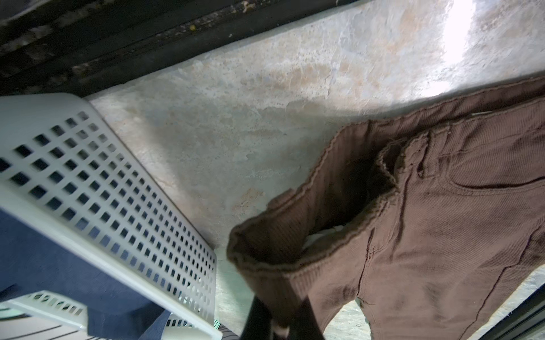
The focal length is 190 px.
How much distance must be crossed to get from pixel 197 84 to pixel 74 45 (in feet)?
0.405

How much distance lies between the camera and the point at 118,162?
18.5 centimetres

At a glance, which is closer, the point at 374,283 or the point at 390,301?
the point at 374,283

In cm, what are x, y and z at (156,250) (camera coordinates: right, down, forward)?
(-12.8, 8.1, 19.8)

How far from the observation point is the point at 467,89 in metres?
0.146

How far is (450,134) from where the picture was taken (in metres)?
0.153

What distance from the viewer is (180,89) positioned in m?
0.165

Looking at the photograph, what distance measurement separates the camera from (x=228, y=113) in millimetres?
175

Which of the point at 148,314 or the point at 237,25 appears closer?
the point at 237,25

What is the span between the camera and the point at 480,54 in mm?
132

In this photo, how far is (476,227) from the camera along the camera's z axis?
7.84 inches

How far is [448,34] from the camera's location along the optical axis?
12.7 cm

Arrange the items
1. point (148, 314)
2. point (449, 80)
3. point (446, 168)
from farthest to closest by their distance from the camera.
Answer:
point (148, 314) > point (446, 168) > point (449, 80)

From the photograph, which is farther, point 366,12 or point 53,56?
point 53,56

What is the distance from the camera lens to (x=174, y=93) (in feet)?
0.551

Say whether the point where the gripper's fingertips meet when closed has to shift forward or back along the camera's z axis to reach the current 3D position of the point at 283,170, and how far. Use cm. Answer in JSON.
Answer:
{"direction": "forward", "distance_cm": 11.6}

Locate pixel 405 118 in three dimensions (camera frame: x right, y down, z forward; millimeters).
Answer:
(102, -37, 156)

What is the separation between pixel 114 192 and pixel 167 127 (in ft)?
0.233

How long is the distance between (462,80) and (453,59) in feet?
0.060

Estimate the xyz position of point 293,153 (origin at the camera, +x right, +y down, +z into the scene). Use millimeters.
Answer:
(13, -13, 196)

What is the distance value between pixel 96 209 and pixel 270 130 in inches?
6.03

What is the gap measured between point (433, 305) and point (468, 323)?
0.322ft

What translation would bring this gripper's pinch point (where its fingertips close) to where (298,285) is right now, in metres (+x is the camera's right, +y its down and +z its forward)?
(0.008, -0.010, -0.025)

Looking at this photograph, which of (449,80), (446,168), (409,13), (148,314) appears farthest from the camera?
(148,314)

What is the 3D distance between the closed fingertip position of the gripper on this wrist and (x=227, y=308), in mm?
545

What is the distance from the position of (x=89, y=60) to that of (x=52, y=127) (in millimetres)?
76

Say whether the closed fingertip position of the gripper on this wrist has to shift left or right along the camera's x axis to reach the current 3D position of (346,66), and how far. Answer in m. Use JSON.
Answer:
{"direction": "right", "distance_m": 0.051}
